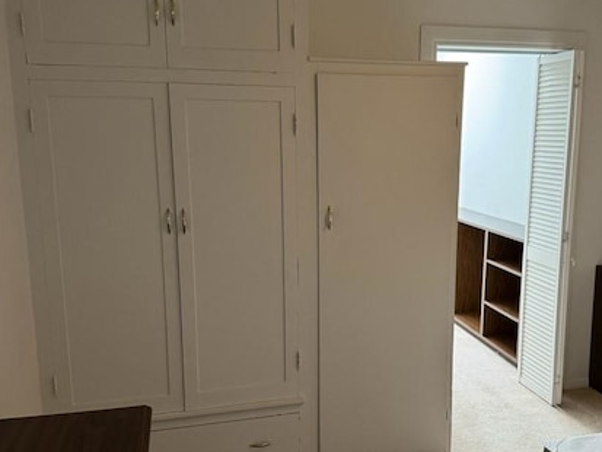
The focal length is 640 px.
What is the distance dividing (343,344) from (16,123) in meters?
1.53

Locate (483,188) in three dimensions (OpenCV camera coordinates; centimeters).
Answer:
(149, -30, 516)

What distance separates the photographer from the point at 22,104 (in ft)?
7.89

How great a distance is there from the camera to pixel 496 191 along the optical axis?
4.92 m

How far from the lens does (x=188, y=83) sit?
250 cm

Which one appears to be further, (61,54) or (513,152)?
(513,152)

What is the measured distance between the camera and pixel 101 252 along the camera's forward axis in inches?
99.8

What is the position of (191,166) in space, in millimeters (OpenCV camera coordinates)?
(-416, -225, 2546)

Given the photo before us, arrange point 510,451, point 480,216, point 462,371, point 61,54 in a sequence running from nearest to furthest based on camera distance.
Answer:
point 61,54 → point 510,451 → point 462,371 → point 480,216

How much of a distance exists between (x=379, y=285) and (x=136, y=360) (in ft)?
3.45

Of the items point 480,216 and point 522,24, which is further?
point 480,216

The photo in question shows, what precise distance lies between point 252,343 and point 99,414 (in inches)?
36.2

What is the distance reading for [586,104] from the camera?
3.52 meters

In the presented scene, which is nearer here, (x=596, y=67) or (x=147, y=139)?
(x=147, y=139)

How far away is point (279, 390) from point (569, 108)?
2136 millimetres

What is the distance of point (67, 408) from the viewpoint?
102 inches

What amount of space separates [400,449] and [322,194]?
125 centimetres

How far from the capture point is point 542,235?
364 cm

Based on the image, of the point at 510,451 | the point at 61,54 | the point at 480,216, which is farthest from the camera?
the point at 480,216

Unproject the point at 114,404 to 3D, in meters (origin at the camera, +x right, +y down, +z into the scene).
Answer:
(-0.74, 0.71, 2.63)

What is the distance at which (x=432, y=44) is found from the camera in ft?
10.9

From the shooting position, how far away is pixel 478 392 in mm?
3763

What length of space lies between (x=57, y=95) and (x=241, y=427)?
58.8 inches
